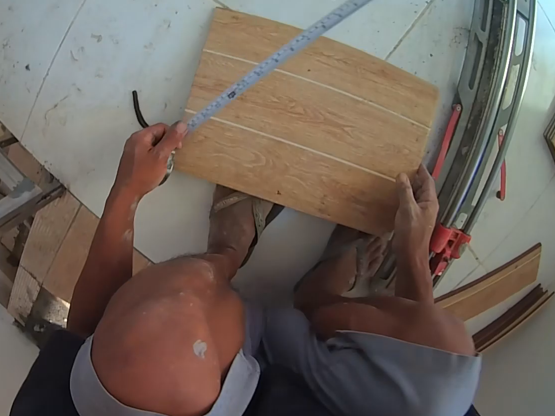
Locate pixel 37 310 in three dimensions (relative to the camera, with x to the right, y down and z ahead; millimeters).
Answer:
(-837, 412, 827)

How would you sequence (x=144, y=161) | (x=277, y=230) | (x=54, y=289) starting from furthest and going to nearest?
(x=54, y=289), (x=277, y=230), (x=144, y=161)

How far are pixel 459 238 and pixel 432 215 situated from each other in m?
0.13

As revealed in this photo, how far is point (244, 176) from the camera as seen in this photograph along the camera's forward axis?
488 millimetres

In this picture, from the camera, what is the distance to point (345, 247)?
0.56m

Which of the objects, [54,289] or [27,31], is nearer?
[27,31]

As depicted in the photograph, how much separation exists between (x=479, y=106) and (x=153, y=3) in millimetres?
610

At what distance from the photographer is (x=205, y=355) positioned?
0.583 feet

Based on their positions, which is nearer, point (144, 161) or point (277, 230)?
point (144, 161)

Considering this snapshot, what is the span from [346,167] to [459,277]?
0.45 meters

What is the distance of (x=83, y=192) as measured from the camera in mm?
580

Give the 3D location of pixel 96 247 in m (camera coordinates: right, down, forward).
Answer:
(-0.247, 0.061, 0.374)

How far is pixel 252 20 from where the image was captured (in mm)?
422

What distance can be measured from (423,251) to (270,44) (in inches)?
15.41

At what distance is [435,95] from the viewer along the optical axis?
0.47 metres

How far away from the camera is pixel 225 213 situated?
522 millimetres

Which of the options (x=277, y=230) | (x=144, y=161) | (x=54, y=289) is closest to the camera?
(x=144, y=161)

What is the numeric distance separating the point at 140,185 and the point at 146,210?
35.3 centimetres

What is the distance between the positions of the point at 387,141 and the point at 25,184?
0.67 m

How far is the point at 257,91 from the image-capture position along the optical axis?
0.45 meters

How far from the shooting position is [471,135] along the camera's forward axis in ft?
1.56

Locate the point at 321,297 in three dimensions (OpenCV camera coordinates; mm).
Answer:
(89, 170, 571)
